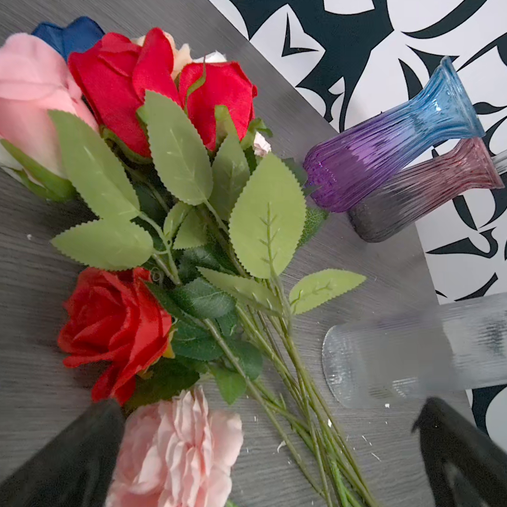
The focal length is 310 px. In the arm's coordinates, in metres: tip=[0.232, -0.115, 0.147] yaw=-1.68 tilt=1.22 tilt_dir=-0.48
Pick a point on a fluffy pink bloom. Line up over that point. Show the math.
Fluffy pink bloom: at (181, 445)
Where the gripper would land: (88, 443)
Error right in the image: about 0.026 m
Error up in the image: about -0.002 m
Image right, in the arm's axes = (cos(yaw), sin(yaw)) = (cos(-1.68), sin(-1.68)) = (-0.109, -0.994)
Image up, in the arm's axes = (-sin(yaw), cos(yaw)) = (0.994, -0.109)
Move = error right * image right + error up * image up = 0.026 * (-0.109, -0.994) + (-0.002) * (0.994, -0.109) = (-0.005, -0.026) m
Target = tip + move = (0.232, -0.115) + (-0.005, -0.026) = (0.227, -0.141) m
Length of the move = sqrt((-0.005)^2 + (-0.026)^2) = 0.026 m
Already lined up (within 0.02 m)? 0.026 >= 0.02, so no
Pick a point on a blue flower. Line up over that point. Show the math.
Blue flower: at (72, 38)
Where the gripper would land: (88, 443)
Error right in the image: about -0.088 m
Error up in the image: about 0.155 m
Image right, in the arm's axes = (cos(yaw), sin(yaw)) = (cos(-1.68), sin(-1.68)) = (-0.109, -0.994)
Image up, in the arm's axes = (-sin(yaw), cos(yaw)) = (0.994, -0.109)
Move = error right * image right + error up * image up = -0.088 * (-0.109, -0.994) + 0.155 * (0.994, -0.109) = (0.164, 0.071) m
Target = tip + move = (0.232, -0.115) + (0.164, 0.071) = (0.396, -0.044) m
Length of the move = sqrt(0.164^2 + 0.071^2) = 0.179 m
Already lined up (within 0.02 m)? 0.179 >= 0.02, so no
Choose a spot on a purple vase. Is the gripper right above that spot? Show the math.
Purple vase: at (349, 165)
Where the gripper would land: (88, 443)
Error right in the image: about 0.227 m
Error up in the image: about 0.315 m
Image right, in the arm's axes = (cos(yaw), sin(yaw)) = (cos(-1.68), sin(-1.68)) = (-0.109, -0.994)
Image up, in the arm's axes = (-sin(yaw), cos(yaw)) = (0.994, -0.109)
Move = error right * image right + error up * image up = 0.227 * (-0.109, -0.994) + 0.315 * (0.994, -0.109) = (0.288, -0.260) m
Target = tip + move = (0.232, -0.115) + (0.288, -0.260) = (0.520, -0.375) m
Length of the move = sqrt(0.288^2 + (-0.260)^2) = 0.388 m
Lined up (within 0.02 m)? 0.388 >= 0.02, so no
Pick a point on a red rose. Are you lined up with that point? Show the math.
Red rose: at (116, 328)
Where the gripper would land: (88, 443)
Error right in the image: about -0.019 m (as if seen from straight overhead; perspective puts the point's pixel right of the landing spot)
Error up in the image: about 0.044 m
Image right, in the arm's axes = (cos(yaw), sin(yaw)) = (cos(-1.68), sin(-1.68)) = (-0.109, -0.994)
Image up, in the arm's axes = (-sin(yaw), cos(yaw)) = (0.994, -0.109)
Move = error right * image right + error up * image up = -0.019 * (-0.109, -0.994) + 0.044 * (0.994, -0.109) = (0.046, 0.014) m
Target = tip + move = (0.232, -0.115) + (0.046, 0.014) = (0.278, -0.101) m
Length of the move = sqrt(0.046^2 + 0.014^2) = 0.048 m
Lined up (within 0.02 m)? 0.048 >= 0.02, so no
